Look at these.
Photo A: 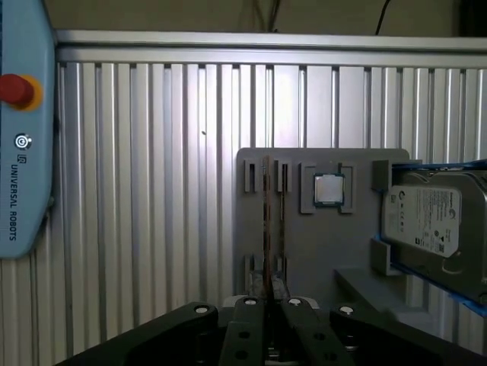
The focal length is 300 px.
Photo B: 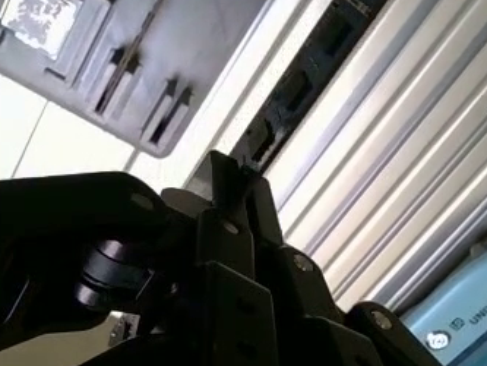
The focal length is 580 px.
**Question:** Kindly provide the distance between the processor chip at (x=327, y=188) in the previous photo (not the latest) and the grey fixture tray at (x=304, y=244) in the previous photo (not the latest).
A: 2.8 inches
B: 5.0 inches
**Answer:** A

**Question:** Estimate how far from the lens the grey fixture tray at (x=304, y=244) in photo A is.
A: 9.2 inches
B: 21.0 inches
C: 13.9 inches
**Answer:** C

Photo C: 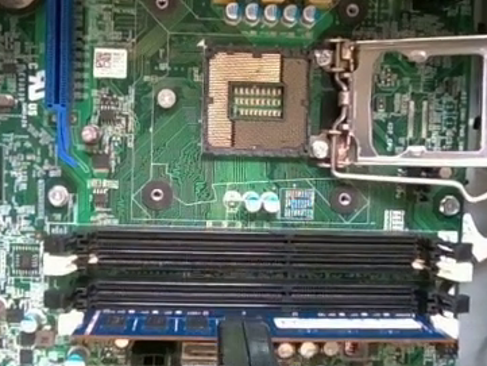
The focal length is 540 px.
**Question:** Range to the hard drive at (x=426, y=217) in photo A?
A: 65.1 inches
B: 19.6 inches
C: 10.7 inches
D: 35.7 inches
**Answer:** C

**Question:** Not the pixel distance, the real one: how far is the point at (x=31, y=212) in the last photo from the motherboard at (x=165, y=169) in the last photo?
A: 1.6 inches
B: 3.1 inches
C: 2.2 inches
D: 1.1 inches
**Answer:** C

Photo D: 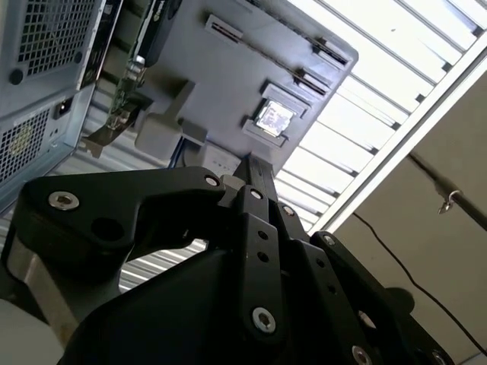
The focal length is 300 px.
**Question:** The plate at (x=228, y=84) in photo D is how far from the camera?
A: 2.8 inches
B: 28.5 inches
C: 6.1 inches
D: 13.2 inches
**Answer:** D

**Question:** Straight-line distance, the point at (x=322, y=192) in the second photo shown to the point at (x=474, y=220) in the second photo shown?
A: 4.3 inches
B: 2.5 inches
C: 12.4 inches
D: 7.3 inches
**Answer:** A

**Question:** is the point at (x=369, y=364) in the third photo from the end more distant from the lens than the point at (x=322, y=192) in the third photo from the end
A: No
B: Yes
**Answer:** A

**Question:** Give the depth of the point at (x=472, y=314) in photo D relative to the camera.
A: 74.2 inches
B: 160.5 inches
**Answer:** A

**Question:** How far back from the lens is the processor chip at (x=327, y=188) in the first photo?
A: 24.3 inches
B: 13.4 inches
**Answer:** B

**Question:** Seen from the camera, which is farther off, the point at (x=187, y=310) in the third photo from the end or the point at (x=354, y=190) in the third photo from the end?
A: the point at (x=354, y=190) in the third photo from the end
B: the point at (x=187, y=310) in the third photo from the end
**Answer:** A

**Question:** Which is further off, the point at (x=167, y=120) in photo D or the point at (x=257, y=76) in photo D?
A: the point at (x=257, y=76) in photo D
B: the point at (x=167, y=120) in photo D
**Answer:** A

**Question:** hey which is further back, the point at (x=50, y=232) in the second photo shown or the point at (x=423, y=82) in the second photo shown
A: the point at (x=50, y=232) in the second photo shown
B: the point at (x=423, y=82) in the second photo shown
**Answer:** B

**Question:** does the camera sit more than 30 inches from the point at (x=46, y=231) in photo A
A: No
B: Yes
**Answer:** A

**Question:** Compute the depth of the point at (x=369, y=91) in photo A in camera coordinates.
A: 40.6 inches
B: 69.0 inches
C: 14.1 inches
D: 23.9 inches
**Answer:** C

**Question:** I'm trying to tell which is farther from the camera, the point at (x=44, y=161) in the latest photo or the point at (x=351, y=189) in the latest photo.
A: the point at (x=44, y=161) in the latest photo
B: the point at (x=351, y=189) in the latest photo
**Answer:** B

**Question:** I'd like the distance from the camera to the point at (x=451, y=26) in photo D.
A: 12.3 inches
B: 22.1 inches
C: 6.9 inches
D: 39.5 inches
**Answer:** A

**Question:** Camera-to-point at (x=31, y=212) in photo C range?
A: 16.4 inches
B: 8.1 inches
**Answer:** B

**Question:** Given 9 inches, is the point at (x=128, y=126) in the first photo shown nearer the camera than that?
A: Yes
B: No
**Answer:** B

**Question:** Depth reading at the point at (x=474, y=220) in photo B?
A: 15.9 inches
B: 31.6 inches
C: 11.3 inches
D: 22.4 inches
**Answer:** A

